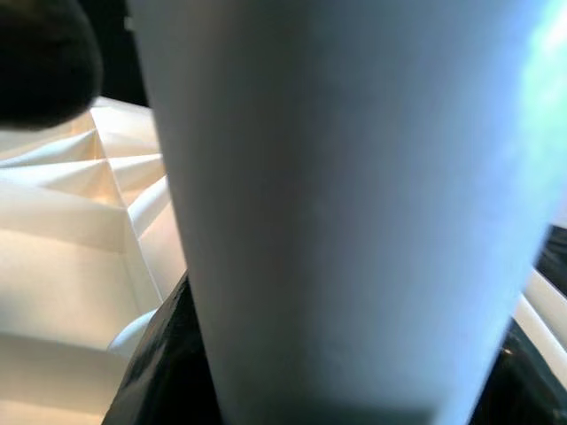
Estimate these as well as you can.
How far away from the viewer does the surface at (244, 179) sit in millimetres? Format: JSON

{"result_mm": 50}

camera to the leg at pixel (346, 221) distance pls
I need it in millimetres. Format: JSON

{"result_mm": 49}

